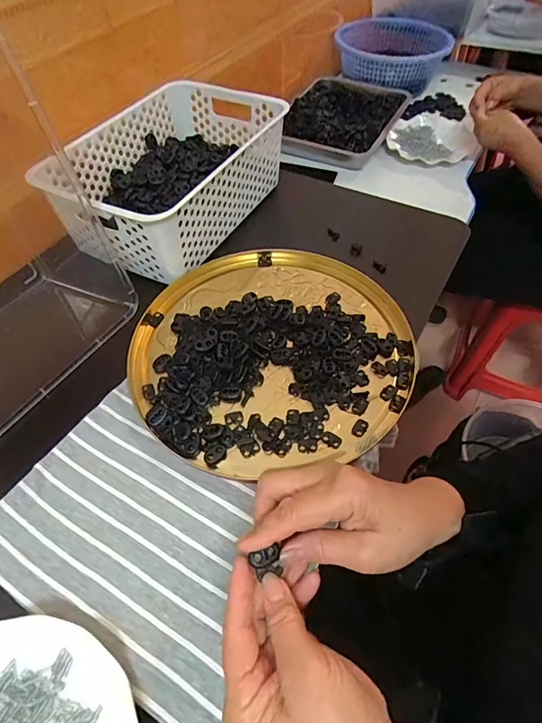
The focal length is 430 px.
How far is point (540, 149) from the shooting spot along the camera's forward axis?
0.76 m

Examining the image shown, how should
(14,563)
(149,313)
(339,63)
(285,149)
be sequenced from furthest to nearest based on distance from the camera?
(339,63) > (285,149) > (149,313) > (14,563)

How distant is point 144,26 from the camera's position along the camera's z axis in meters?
0.58

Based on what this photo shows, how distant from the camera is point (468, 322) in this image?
1.41 metres

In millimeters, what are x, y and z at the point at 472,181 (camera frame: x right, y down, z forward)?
(400, -357, 850)

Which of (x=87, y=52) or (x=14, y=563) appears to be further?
(x=87, y=52)

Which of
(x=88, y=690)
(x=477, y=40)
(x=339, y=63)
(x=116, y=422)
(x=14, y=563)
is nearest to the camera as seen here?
(x=88, y=690)

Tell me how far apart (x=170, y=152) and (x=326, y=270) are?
316 mm

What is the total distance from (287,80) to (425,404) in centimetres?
98.5

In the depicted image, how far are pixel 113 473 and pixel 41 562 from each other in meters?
0.09

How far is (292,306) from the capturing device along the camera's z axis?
497mm

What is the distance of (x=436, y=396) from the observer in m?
1.32

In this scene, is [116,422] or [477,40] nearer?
[116,422]

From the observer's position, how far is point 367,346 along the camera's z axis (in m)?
0.46

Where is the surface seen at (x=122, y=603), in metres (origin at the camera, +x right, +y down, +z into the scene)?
(-0.112, 0.183, 0.324)

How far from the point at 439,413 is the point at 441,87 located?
904mm

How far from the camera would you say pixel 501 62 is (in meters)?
1.19

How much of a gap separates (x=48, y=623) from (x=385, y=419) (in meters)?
0.32

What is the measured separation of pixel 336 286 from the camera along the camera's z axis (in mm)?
520

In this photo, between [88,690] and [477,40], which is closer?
[88,690]

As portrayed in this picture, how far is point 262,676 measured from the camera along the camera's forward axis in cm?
24.3

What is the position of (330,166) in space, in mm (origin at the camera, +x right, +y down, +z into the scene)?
(123, -407, 894)

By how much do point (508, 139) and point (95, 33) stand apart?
697mm
